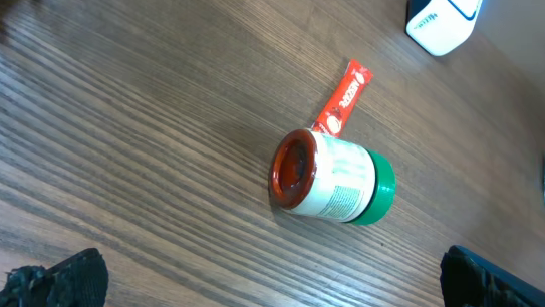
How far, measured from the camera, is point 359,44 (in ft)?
1.35

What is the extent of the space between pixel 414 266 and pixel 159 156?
0.28 m

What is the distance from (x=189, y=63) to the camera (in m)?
0.27

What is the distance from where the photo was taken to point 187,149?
0.25 m

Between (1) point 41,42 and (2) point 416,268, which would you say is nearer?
(1) point 41,42

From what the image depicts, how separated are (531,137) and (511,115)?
71 mm

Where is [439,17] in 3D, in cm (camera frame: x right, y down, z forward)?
(23.6, -19.3, 45.4)

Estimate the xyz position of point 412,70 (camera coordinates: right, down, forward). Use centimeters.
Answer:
(20.0, -11.9, 46.2)

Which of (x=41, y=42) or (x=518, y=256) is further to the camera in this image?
(x=518, y=256)

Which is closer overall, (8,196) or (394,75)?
(8,196)

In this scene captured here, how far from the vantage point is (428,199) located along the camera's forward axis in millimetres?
388

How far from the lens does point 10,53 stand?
0.20 m

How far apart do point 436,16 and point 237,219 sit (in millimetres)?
410

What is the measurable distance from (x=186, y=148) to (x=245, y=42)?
0.13 metres

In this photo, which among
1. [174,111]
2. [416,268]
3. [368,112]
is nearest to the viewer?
[174,111]

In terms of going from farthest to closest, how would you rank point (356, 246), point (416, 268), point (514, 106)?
point (514, 106)
point (416, 268)
point (356, 246)

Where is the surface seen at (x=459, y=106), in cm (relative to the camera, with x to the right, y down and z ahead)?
(29.5, -7.4, 50.8)

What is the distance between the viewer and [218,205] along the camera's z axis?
246mm

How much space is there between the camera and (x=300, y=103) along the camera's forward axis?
32.4cm

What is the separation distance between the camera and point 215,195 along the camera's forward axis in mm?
248

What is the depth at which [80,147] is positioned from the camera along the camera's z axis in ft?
0.69

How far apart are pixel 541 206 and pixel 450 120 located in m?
0.26
